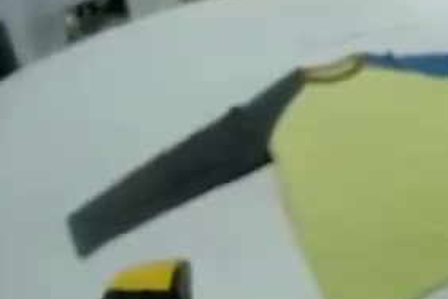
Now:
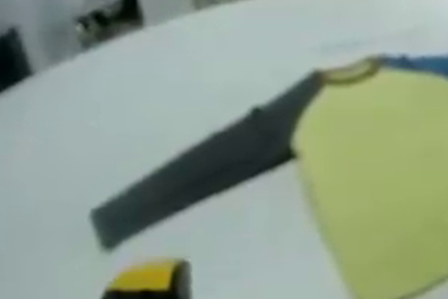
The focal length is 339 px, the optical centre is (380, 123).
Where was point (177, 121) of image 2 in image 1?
[155, 121]
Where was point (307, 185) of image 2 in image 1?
[285, 190]
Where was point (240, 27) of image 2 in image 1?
[223, 22]
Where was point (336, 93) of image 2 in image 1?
[317, 91]
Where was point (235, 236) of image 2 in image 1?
[211, 244]
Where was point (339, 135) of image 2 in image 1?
[319, 138]
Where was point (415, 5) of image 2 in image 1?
[403, 1]
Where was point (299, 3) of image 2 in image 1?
out of view
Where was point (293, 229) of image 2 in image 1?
[270, 238]
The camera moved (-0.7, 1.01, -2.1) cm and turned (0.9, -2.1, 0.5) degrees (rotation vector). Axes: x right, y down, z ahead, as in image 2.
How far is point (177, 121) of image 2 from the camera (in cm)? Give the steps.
In image 1: (155, 121)
Lens distortion: too large to triangulate
Estimated depth ≈ 51.5 cm
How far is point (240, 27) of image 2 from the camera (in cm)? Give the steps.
In image 1: (223, 22)
Lens distortion: too large to triangulate
Estimated depth ≈ 86.3 cm
